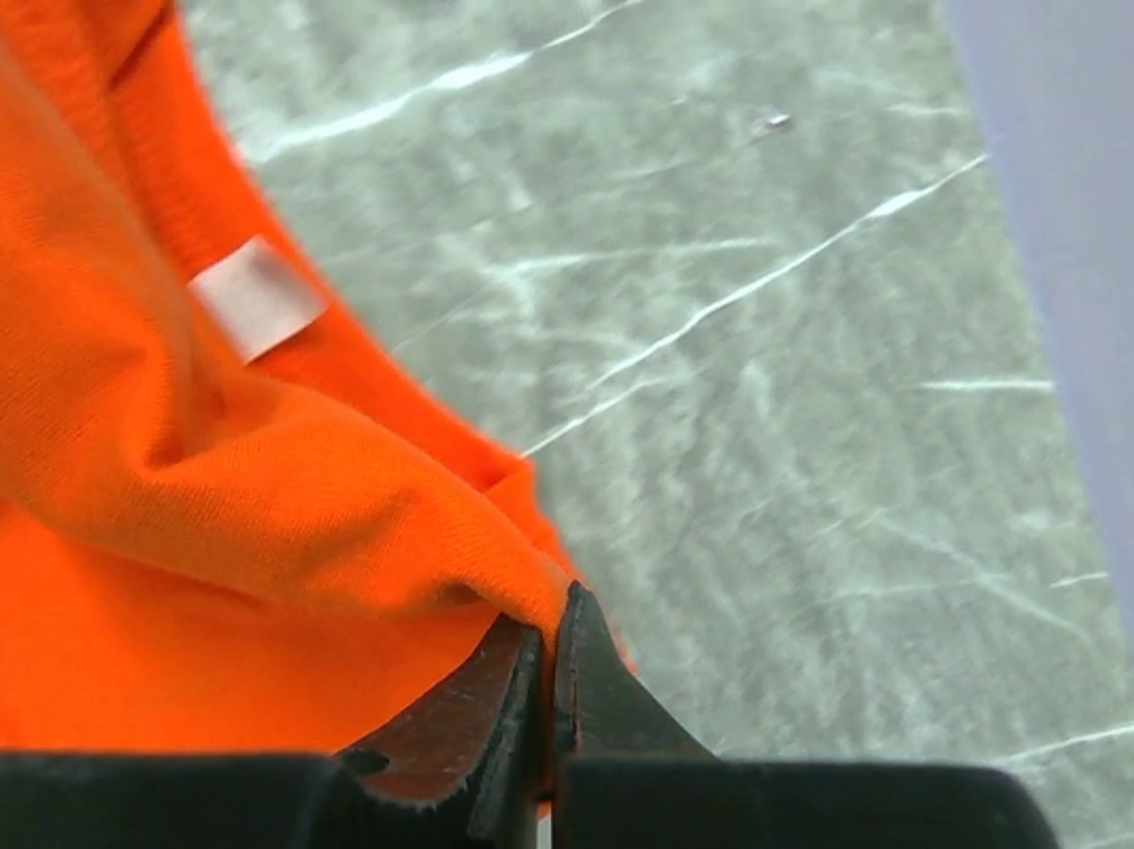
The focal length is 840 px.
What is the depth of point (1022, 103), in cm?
30.2
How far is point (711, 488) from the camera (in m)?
0.279
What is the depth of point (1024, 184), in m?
0.313
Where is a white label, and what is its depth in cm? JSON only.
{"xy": [254, 292], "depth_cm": 21.7}
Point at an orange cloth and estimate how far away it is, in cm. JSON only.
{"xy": [84, 607], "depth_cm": 19.6}
